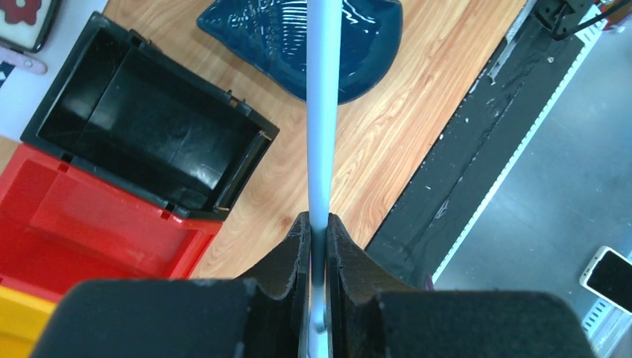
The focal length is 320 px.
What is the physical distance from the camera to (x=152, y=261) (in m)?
0.373

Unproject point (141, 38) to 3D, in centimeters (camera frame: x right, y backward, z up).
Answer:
(-14.8, -26.3, 11.8)

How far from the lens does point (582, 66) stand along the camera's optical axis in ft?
1.537

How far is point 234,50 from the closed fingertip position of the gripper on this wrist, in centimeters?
24.5

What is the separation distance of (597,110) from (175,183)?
612 mm

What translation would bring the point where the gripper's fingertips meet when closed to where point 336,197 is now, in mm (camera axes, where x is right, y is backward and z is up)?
(20, -268, -2)

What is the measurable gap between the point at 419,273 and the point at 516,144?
9.24 inches

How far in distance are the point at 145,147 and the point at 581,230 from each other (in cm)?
66.7

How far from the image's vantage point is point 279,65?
0.338m

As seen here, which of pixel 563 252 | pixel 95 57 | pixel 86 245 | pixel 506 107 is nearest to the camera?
pixel 95 57

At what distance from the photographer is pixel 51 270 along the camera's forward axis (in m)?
0.303

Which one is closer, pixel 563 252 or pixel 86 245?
pixel 86 245

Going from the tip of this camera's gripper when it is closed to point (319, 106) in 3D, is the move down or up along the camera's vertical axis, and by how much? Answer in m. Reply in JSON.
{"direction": "up", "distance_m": 0.042}

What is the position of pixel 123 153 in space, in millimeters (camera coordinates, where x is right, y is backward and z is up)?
(-208, -335, 30)

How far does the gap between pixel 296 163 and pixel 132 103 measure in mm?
188

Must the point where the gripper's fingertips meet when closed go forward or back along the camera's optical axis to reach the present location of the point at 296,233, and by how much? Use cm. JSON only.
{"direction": "back", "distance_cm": 3.6}

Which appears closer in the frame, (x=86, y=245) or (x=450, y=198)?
(x=86, y=245)

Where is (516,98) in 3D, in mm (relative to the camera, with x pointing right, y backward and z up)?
(273, -449, 117)

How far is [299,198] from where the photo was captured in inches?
15.95

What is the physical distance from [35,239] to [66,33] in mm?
207

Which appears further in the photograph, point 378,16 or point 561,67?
point 561,67

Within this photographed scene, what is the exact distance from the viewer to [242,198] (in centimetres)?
38.7

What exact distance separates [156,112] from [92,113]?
0.198ft

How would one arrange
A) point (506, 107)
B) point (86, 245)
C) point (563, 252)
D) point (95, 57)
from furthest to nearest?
point (563, 252) > point (506, 107) > point (86, 245) > point (95, 57)

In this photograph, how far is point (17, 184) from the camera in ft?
0.883

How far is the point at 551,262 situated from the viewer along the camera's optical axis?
53.6 centimetres

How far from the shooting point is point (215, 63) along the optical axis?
13.75 inches
